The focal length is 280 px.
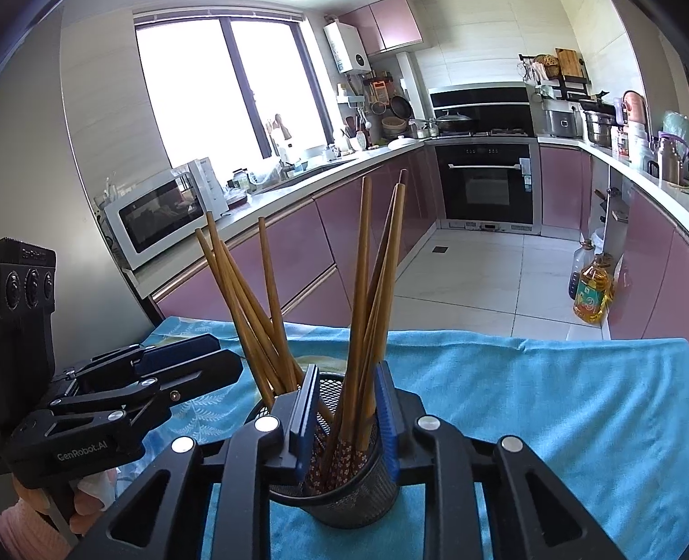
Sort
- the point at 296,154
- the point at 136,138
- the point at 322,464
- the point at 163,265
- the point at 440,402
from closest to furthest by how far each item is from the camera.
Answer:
the point at 322,464, the point at 440,402, the point at 163,265, the point at 136,138, the point at 296,154

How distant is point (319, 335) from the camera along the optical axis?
13.50 inches

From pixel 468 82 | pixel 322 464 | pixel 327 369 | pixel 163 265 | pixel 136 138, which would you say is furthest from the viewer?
pixel 468 82

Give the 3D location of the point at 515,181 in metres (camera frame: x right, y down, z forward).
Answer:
(1.279, -0.774, 1.714)

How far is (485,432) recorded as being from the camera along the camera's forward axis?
0.608ft

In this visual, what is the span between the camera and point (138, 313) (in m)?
0.519

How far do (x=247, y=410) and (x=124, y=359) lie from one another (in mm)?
179

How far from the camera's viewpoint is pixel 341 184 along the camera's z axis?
123.4 cm

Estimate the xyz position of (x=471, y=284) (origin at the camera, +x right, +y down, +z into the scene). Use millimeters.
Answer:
(771, 15, 1562)

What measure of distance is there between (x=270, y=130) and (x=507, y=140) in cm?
161.6

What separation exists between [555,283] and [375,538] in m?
1.728

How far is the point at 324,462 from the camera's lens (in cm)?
15.5

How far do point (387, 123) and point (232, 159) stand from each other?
5.160 ft

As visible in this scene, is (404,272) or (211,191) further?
(404,272)

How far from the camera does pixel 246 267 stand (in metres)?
0.875

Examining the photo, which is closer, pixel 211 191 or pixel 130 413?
pixel 130 413

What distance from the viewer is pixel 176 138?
115.8 cm

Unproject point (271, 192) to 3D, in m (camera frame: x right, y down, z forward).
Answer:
(-0.326, -0.400, 1.187)

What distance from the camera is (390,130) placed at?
92.89 inches

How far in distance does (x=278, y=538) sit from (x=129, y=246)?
920mm

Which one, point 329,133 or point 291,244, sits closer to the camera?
point 291,244

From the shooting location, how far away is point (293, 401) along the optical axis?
0.092 m

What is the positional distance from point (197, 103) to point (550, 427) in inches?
73.93
